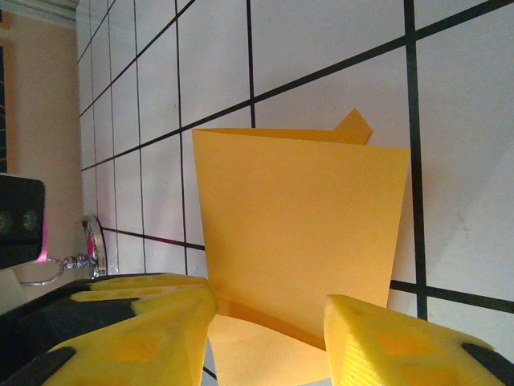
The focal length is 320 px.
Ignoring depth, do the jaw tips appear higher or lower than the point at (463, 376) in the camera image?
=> Higher.
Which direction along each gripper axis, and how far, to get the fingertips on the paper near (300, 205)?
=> 17 mm right, 7 mm up, 54 mm forward.
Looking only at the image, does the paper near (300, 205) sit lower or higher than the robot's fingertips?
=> Higher.
